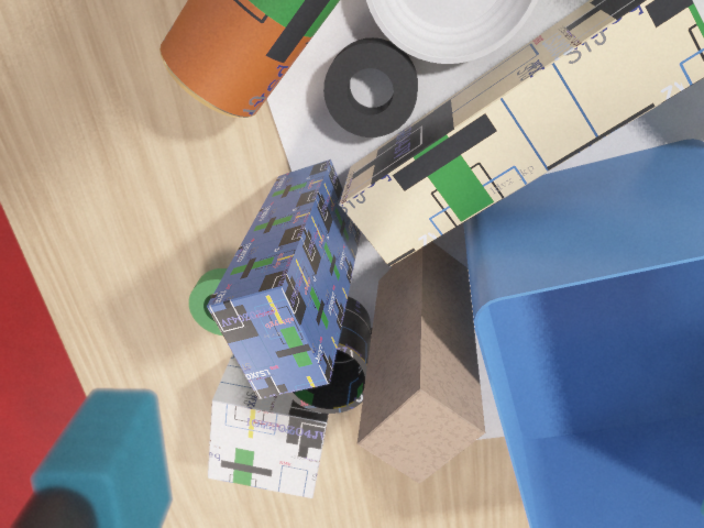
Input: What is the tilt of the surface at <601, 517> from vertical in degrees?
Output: 0
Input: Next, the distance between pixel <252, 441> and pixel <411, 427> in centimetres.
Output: 24
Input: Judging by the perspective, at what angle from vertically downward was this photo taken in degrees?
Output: 30
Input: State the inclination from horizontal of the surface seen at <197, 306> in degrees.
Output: 1
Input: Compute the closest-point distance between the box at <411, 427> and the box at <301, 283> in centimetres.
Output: 4
